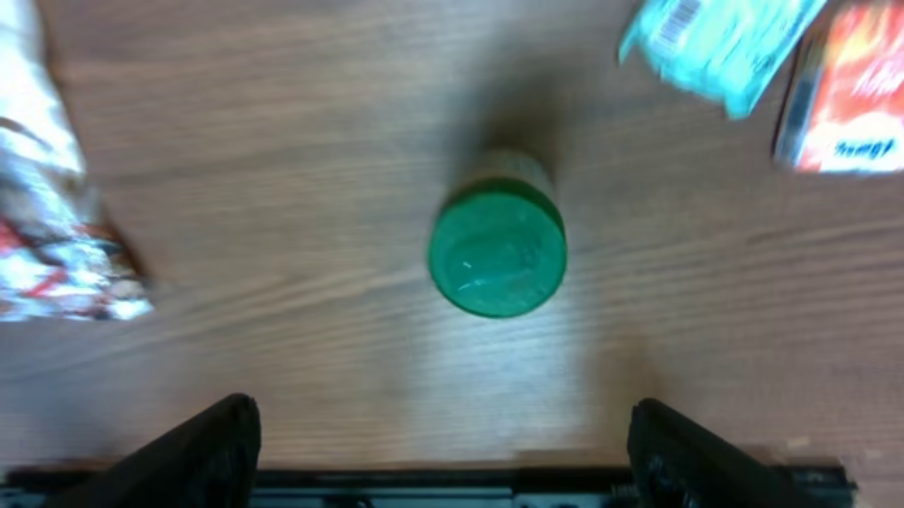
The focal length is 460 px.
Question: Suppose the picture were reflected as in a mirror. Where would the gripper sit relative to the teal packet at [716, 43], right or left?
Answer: Right

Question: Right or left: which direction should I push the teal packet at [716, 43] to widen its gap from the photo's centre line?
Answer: Right

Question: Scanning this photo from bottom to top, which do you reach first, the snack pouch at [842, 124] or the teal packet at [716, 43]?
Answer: The snack pouch

